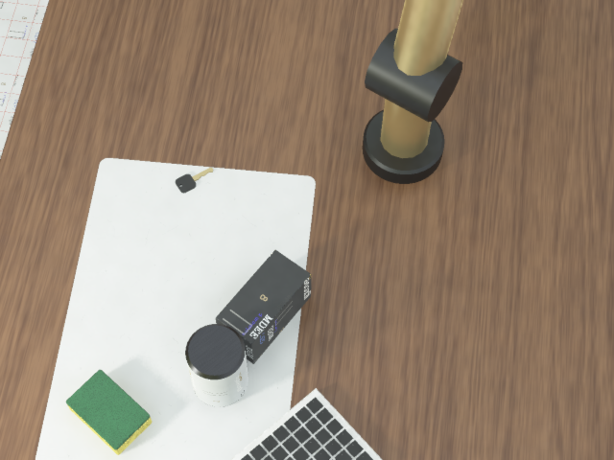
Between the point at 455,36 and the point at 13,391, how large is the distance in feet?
2.767

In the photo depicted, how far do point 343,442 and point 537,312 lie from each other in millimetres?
326

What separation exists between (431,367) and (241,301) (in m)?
0.268

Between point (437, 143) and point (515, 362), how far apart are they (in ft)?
1.101

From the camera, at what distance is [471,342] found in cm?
152.8

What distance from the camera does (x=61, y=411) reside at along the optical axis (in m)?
1.479

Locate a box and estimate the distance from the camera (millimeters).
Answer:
(267, 303), 1474 millimeters

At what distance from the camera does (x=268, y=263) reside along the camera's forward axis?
150.1cm

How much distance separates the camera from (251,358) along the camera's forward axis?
149.6cm

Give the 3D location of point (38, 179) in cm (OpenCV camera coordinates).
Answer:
(-38.6, -7.3, 164.1)

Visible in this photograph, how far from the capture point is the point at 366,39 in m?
1.761

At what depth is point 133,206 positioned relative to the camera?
5.319 ft

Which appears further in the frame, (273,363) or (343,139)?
(343,139)

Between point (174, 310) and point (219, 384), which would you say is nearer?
point (219, 384)

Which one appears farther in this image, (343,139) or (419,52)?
(343,139)

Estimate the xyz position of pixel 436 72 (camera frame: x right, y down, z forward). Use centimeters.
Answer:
(16.4, -20.1, 144.9)

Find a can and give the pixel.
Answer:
(217, 364)

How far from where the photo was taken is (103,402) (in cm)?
145.6

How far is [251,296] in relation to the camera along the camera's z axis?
147.8 centimetres
